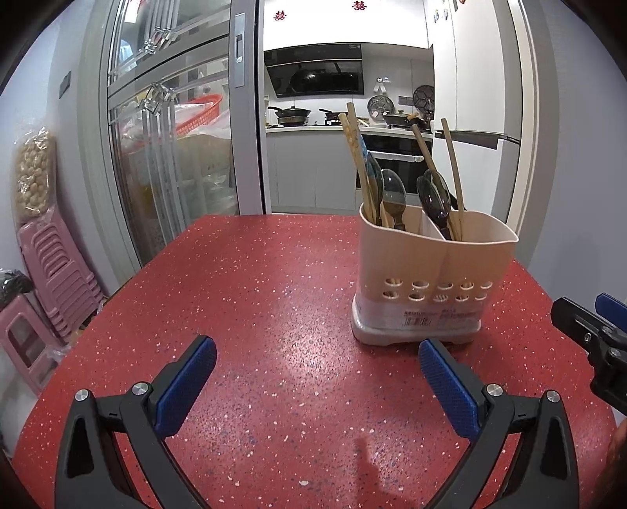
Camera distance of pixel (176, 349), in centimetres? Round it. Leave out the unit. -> 24
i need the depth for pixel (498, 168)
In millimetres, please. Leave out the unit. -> 469
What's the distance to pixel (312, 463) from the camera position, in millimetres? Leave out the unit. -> 142
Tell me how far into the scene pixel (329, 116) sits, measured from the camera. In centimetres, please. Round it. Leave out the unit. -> 186
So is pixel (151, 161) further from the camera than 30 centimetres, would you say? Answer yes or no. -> yes
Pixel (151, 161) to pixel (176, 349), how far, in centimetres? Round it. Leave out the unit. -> 69
